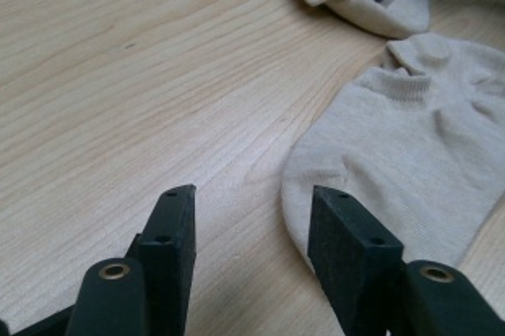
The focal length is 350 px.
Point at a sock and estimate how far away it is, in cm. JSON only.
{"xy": [413, 143], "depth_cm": 16.7}
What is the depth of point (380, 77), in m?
0.18
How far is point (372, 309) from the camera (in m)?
0.07
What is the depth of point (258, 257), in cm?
13.8
